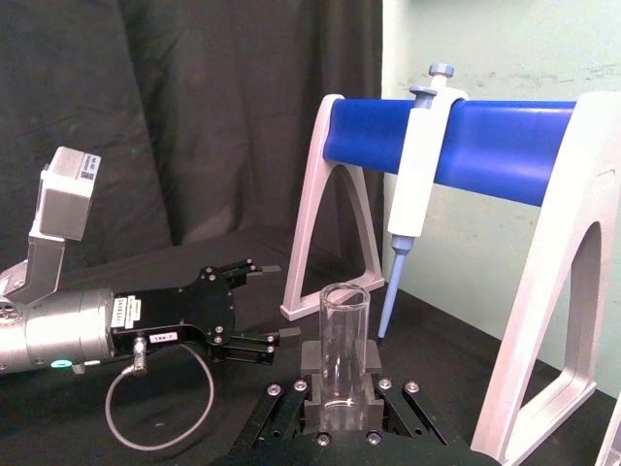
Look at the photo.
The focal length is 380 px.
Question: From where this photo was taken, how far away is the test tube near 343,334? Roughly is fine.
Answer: around 13 cm

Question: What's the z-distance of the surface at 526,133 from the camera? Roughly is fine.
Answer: around 26 cm

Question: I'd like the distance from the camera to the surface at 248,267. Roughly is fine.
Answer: around 38 cm

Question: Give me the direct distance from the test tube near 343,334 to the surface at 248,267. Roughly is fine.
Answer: around 26 cm

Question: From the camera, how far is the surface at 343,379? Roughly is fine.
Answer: around 14 cm

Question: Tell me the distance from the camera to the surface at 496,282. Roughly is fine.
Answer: around 81 cm

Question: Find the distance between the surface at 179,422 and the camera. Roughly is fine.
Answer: around 35 cm

